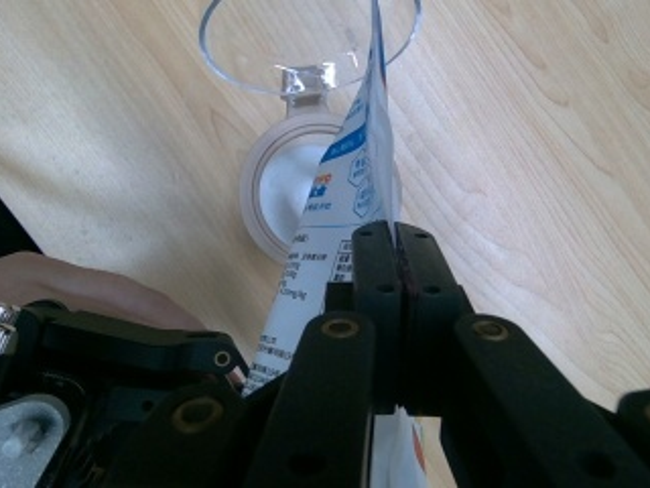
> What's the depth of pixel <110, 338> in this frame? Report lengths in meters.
Estimated at 0.134 m.
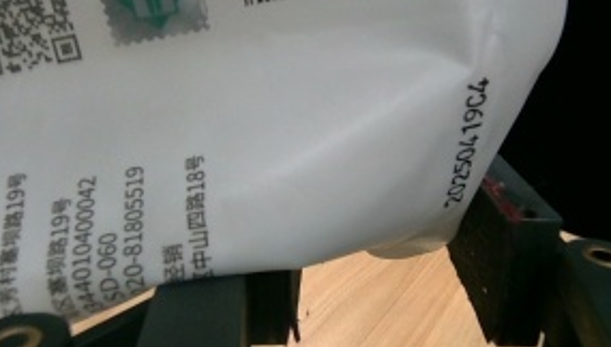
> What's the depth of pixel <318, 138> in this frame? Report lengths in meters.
Estimated at 0.061 m.
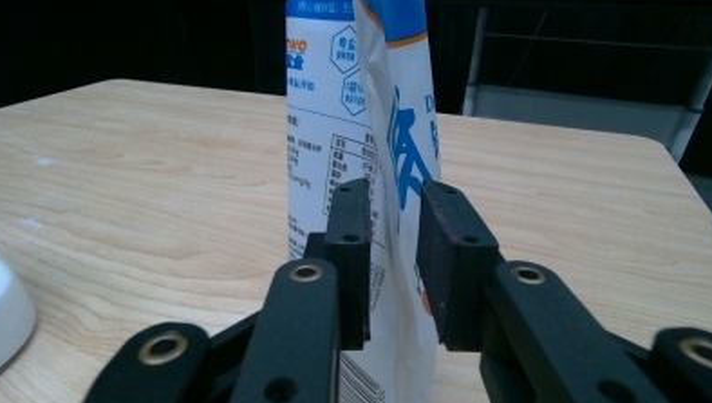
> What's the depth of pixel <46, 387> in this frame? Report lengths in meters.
Estimated at 0.175 m.
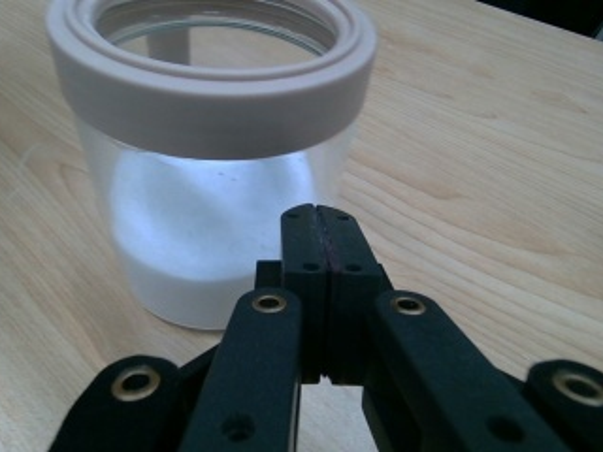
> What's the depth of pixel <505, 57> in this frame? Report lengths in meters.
Estimated at 0.351 m.
